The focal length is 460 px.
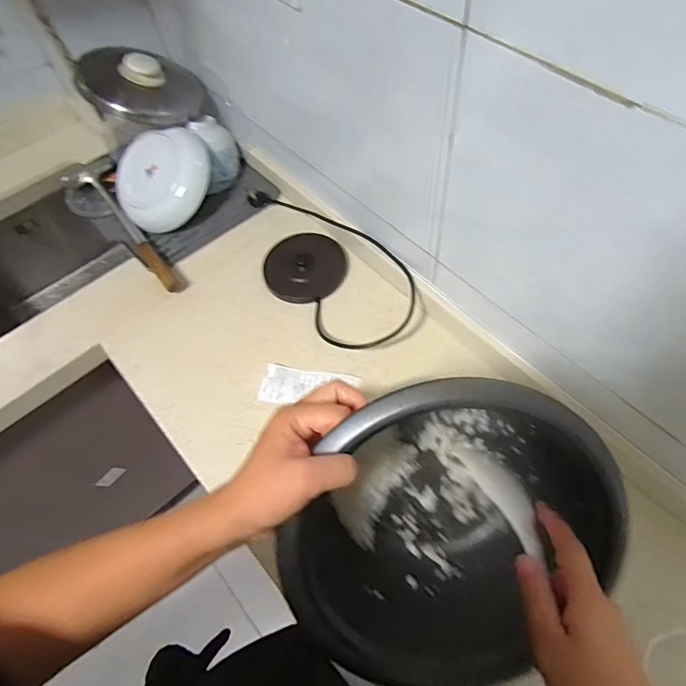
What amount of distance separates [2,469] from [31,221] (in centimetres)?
49.2

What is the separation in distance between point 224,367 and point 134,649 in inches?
31.94

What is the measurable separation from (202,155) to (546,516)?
0.754 meters

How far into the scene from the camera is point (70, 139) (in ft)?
3.523

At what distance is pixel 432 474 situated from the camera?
1.436ft

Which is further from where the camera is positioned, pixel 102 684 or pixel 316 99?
pixel 102 684

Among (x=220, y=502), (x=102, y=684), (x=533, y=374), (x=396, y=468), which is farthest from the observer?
(x=102, y=684)

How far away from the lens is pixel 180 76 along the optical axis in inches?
32.96

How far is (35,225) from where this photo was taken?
39.25 inches

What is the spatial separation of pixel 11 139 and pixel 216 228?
1.757 ft

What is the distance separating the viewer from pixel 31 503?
0.947 meters

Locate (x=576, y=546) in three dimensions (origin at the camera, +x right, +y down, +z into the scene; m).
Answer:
(0.160, 0.136, 0.307)

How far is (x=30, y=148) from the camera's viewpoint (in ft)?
3.379

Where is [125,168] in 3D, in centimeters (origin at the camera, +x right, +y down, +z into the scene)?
(-38.4, -31.5, 83.4)

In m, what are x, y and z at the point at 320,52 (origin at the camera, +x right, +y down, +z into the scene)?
(-0.032, -0.447, 0.684)

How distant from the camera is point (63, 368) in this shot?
0.740 m

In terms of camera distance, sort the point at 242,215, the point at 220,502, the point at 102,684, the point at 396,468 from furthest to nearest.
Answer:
the point at 102,684, the point at 242,215, the point at 396,468, the point at 220,502

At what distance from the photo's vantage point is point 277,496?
287 millimetres

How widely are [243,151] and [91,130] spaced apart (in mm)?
459

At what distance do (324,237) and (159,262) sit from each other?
0.283m

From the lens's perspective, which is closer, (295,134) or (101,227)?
(295,134)

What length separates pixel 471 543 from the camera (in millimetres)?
438

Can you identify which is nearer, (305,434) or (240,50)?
(305,434)
